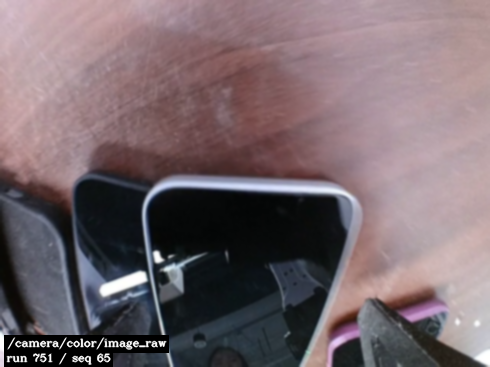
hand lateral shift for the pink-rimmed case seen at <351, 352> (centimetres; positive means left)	-5.2
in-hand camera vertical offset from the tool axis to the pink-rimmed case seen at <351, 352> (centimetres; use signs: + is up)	-3.8
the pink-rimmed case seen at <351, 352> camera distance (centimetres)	10.8
